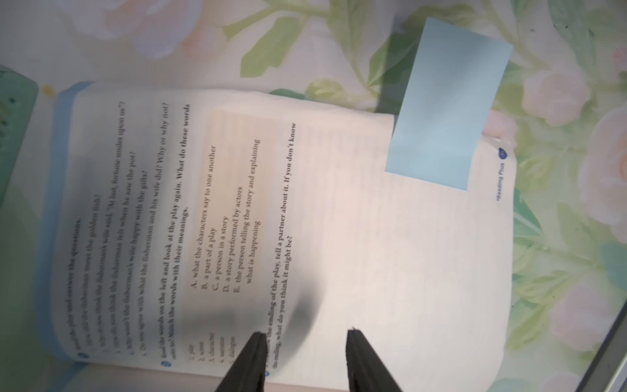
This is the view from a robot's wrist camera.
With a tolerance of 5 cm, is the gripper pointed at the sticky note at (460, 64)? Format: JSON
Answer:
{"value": false}
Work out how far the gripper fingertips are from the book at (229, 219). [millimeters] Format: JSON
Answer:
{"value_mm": 68}
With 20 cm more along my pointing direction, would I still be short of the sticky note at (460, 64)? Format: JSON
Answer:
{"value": false}
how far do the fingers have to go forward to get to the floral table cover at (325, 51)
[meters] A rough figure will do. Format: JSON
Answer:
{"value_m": 0.10}
